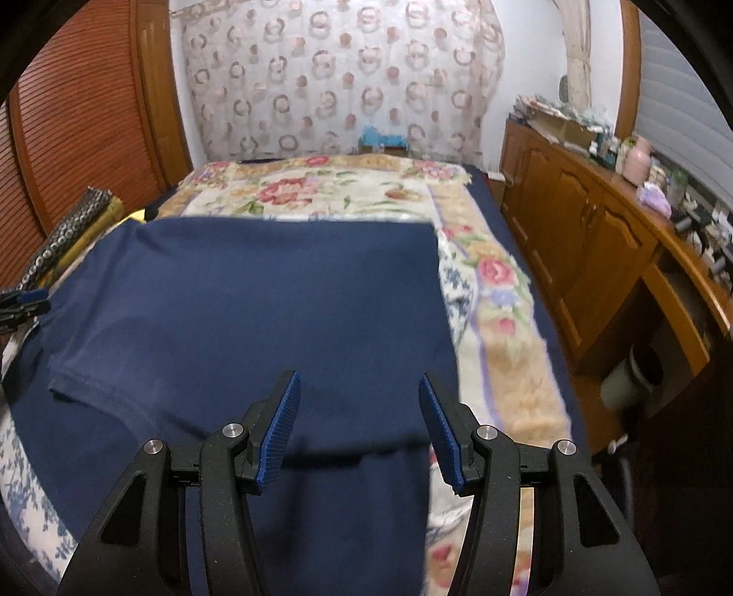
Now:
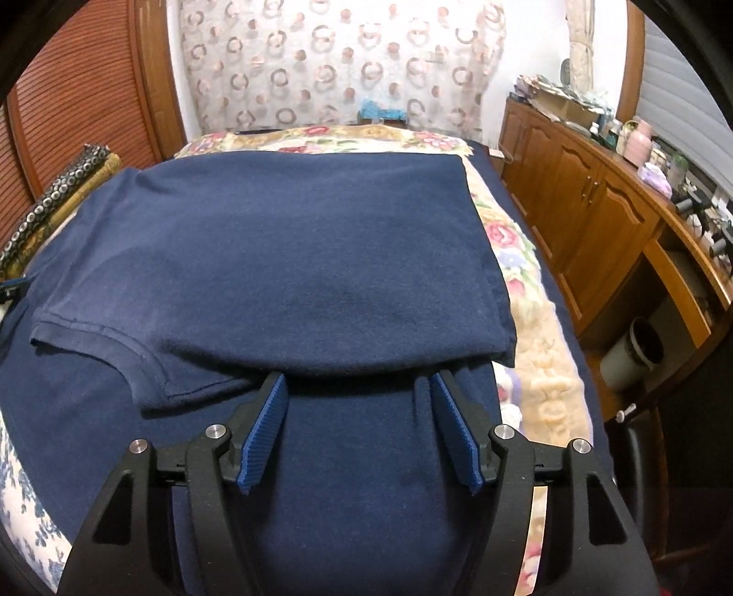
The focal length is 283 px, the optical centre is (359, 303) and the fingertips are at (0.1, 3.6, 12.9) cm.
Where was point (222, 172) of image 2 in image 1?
[215, 237]
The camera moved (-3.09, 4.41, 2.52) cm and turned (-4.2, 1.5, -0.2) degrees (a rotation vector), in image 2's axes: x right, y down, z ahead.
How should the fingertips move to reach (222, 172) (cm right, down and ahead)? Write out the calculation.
In image 1: (215, 237)
Lens distortion: too large to triangulate
Depth by eye ≈ 25.0 cm
Right of the camera ≈ -14.4 cm
Down from the camera ≈ -13.9 cm
Offset = (right, down, depth) - fingertips = (-14.4, -13.9, 25.0) - (0.1, 3.6, 12.9) = (-14.5, -17.5, 12.1) cm
Is that point where the fingertips would close? no
